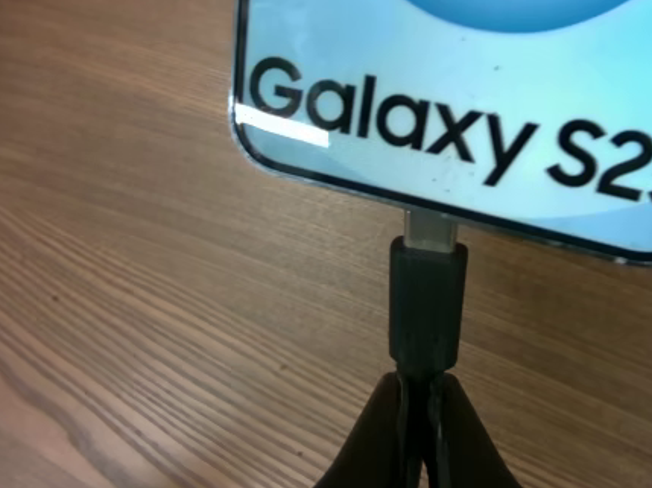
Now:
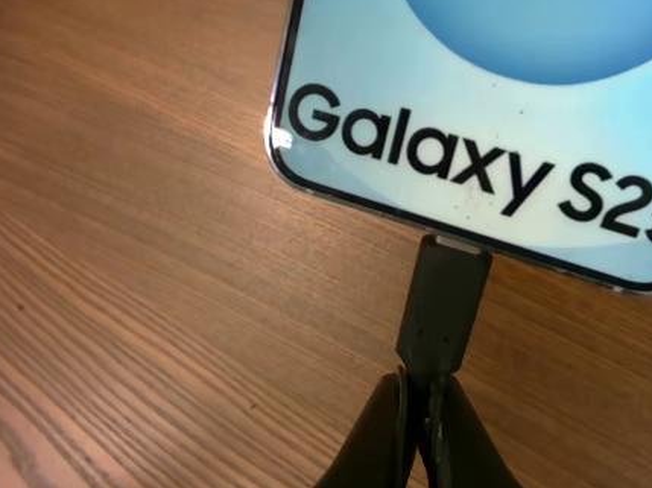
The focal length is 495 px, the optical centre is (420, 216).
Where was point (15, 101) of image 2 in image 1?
[19, 102]
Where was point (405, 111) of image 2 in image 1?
moved
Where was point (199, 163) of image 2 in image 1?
[201, 139]
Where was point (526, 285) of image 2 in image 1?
hidden
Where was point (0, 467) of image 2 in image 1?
[61, 446]
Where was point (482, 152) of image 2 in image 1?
moved
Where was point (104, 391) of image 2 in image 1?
[142, 368]
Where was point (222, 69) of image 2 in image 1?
[210, 41]
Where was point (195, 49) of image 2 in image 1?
[181, 25]
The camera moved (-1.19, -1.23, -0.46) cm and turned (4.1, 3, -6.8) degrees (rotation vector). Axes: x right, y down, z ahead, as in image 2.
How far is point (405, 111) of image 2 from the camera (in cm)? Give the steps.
Same point in image 1: it moved, so can't triangulate
Estimated depth ≈ 7.5 cm
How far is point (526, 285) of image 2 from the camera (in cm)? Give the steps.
Same point in image 1: hidden, so can't triangulate
Estimated depth ≈ 29.8 cm
